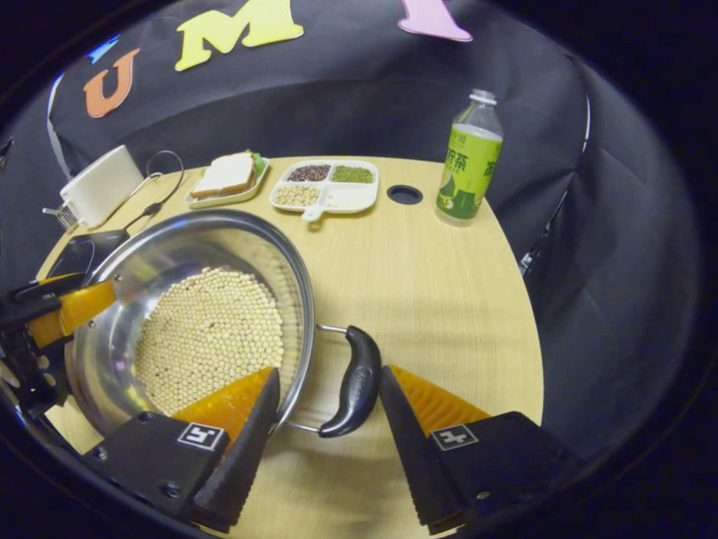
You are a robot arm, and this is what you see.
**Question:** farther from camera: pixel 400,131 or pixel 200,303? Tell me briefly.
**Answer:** Between pixel 400,131 and pixel 200,303, the one lying at greater depth is pixel 400,131.

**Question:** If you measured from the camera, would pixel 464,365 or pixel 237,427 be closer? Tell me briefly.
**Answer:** The nearer to the camera, of pixel 464,365 and pixel 237,427, is pixel 237,427.

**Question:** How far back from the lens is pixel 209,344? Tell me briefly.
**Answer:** The range from the camera to pixel 209,344 is 20.2 cm.

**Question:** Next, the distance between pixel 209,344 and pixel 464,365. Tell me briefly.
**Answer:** The direct distance between pixel 209,344 and pixel 464,365 works out to 24.6 cm.

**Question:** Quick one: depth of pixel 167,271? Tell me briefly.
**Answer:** Pixel 167,271 is at a depth of 22.9 cm.

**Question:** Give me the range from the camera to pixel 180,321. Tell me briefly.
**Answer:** Pixel 180,321 is at a depth of 21.4 cm.

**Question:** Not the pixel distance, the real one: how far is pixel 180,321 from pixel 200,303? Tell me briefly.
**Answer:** In the real scene, pixel 180,321 and pixel 200,303 are separated by 3.4 cm, point to point.

